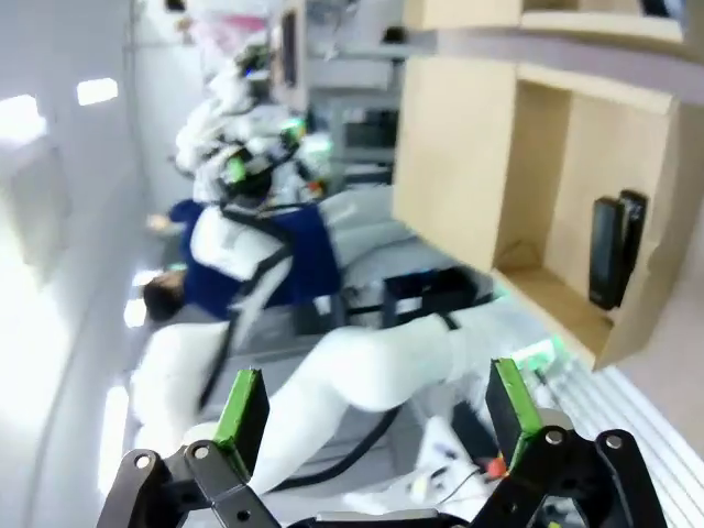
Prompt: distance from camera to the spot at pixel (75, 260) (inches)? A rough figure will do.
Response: Approx. 99 in.

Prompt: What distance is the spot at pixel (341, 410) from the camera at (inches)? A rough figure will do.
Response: Approx. 23 in.

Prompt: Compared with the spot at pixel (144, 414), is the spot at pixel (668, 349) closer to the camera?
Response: Yes.

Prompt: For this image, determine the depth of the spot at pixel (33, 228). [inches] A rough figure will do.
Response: Approx. 76 in.

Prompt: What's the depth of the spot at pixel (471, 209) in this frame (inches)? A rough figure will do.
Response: Approx. 18 in.

